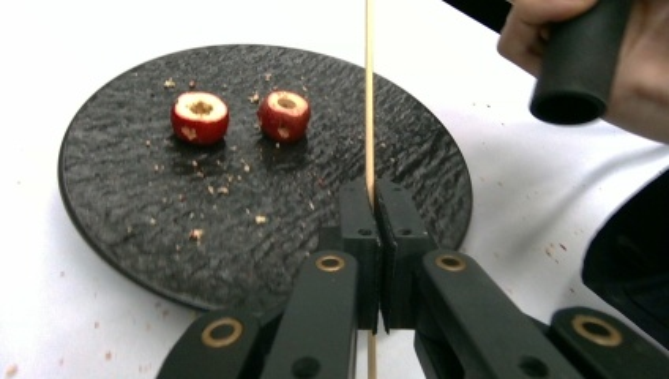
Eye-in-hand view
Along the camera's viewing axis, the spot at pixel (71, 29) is 10.1 inches out.
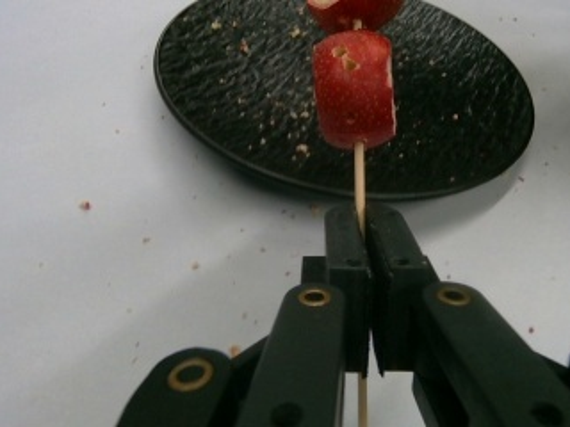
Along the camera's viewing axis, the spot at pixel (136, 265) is 6.1 inches out.
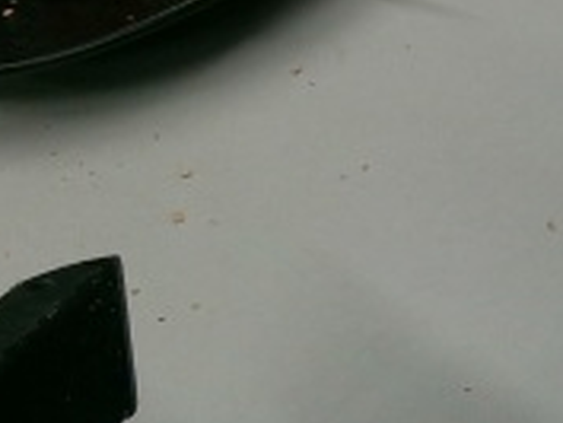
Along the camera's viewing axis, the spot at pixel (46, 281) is 3.4 inches out.
